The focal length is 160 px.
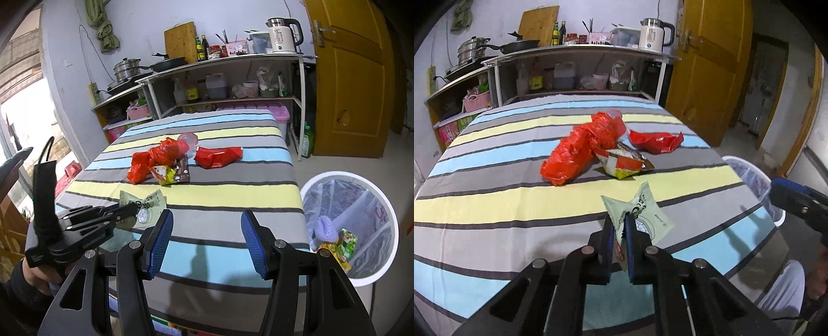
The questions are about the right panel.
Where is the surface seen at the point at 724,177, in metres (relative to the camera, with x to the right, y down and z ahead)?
(0.172, 0.001, 0.217)

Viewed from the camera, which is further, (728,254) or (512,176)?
(512,176)

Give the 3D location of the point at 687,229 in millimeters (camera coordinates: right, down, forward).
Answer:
(69, 53, 143)

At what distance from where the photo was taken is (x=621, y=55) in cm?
87.3

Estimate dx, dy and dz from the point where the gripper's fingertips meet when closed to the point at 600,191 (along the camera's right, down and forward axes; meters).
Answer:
(-0.020, -0.020, 0.041)

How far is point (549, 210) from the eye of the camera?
0.143 meters

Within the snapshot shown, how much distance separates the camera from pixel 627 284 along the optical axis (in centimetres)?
10.1

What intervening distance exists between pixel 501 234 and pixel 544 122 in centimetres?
24.1

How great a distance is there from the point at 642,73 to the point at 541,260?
1405mm

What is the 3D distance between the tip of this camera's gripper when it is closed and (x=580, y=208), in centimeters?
4.2

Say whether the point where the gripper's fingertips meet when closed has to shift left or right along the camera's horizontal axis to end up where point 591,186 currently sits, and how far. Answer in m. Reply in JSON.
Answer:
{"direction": "left", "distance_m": 0.029}

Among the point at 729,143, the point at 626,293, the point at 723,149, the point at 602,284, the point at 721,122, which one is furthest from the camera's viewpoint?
the point at 729,143

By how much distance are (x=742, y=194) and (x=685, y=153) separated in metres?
0.121

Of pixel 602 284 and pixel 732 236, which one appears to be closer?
pixel 602 284

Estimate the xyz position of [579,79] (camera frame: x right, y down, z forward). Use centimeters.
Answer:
(-29.6, -73.9, 101.3)

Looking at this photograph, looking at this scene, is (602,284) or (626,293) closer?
(602,284)

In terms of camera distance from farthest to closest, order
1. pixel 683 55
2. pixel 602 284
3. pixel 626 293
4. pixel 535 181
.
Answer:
1. pixel 683 55
2. pixel 535 181
3. pixel 626 293
4. pixel 602 284

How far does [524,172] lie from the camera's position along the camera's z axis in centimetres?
17.7

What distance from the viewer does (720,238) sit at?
135mm

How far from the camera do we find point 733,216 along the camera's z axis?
15.9cm

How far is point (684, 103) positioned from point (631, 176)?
1.132 m

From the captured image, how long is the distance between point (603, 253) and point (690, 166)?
7.81 inches

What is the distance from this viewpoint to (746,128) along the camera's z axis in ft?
7.513

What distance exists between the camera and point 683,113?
1.110 metres

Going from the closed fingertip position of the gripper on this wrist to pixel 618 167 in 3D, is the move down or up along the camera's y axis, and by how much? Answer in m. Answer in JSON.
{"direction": "up", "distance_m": 0.046}

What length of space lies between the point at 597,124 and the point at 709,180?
0.176 m

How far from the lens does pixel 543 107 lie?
343 mm
